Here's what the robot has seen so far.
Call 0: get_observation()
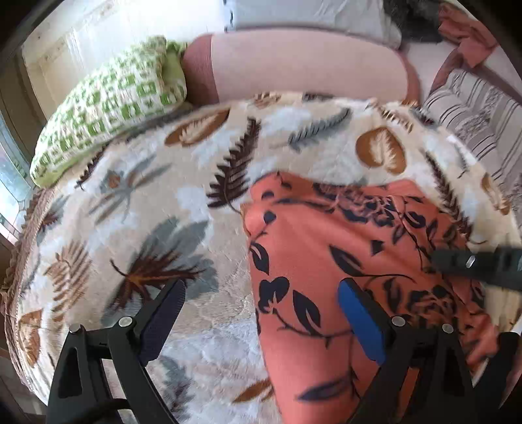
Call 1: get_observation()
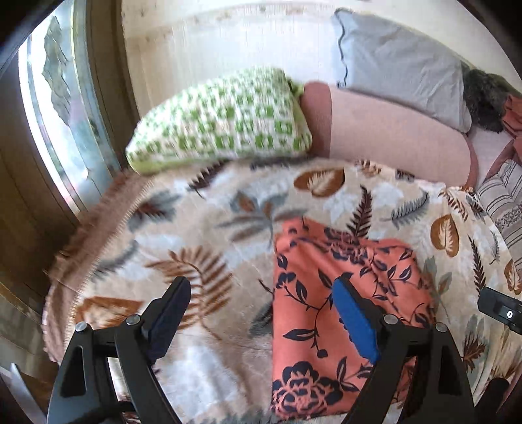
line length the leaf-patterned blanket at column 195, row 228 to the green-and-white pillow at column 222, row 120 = 275 mm
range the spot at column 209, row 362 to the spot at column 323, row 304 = 158 mm
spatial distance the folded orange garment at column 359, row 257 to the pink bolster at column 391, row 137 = 494 mm
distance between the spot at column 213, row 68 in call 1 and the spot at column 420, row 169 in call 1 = 947 mm
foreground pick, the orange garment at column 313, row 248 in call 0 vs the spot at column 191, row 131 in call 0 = the orange garment at column 313, row 248 in call 0
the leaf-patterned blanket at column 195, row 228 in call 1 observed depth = 375 mm
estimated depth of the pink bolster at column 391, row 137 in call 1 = 506 mm
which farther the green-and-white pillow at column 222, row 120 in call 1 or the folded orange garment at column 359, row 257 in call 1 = the green-and-white pillow
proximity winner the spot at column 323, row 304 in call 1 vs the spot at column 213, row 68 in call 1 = the spot at column 323, row 304 in call 1
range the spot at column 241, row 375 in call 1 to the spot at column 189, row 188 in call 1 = 408 mm
